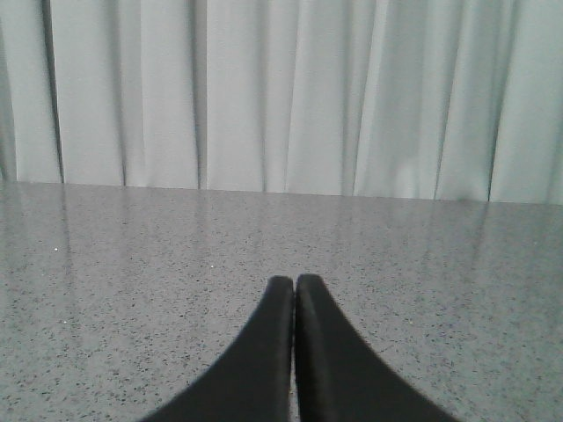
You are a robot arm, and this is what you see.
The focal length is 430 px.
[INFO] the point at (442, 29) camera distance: 27.7 in
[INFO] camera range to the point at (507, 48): 28.1 in
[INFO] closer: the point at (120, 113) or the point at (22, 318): the point at (22, 318)
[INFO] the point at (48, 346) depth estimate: 13.0 in
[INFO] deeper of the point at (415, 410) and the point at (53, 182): the point at (53, 182)
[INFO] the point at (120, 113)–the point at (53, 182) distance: 6.8 in
